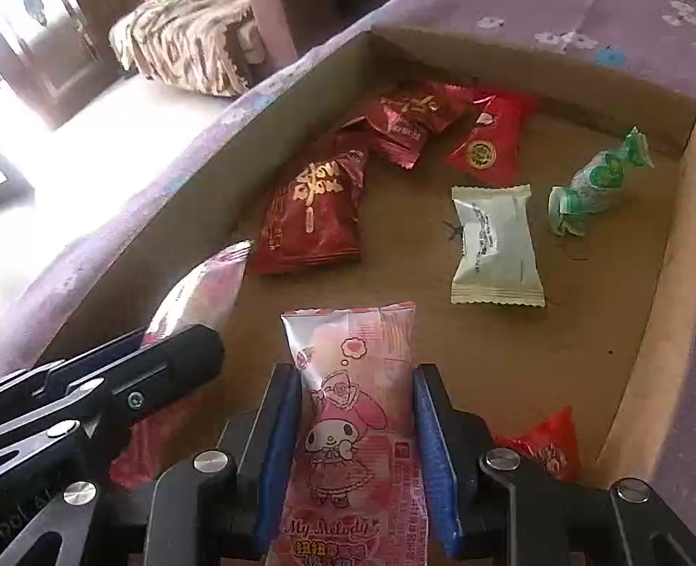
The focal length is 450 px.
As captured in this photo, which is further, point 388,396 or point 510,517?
point 388,396

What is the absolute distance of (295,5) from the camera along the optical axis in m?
1.131

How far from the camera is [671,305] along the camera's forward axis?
0.420ft

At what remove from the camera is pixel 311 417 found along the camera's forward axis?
4.49 inches

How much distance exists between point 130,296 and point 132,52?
238.3 cm

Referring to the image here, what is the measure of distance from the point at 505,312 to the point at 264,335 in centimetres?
9.7

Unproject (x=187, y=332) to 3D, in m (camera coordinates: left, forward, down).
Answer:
(0.051, 0.136, 0.016)

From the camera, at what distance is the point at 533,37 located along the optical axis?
0.264 metres

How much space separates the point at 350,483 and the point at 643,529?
7.0 centimetres

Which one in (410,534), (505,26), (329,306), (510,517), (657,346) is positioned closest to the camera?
(510,517)

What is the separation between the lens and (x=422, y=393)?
106mm

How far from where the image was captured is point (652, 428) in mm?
100

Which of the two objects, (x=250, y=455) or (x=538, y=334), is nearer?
(x=250, y=455)

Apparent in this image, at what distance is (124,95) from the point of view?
7.250 feet

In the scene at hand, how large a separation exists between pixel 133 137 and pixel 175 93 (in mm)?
328

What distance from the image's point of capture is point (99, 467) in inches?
3.05

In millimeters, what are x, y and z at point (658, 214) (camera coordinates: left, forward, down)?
(-143, 168, -30)
